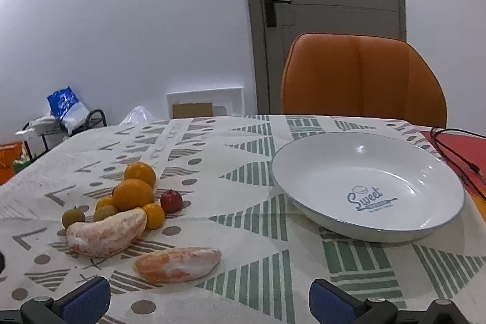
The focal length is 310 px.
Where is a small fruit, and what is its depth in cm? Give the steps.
Pixel: (132, 192)
Edges: (113, 198), (152, 188)
Size in the image = √((152 - 113)² + (198 - 188)²) = 40 px
Physical size ≈ 4.2 cm
Distance from the camera = focal length × physical size / size in the image = 310 × 4.2 / 40 = 32.5 cm
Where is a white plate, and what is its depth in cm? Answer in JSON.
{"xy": [366, 187], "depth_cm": 31.4}
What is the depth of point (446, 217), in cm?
20.8
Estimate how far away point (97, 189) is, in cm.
38.1
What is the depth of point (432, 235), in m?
0.238
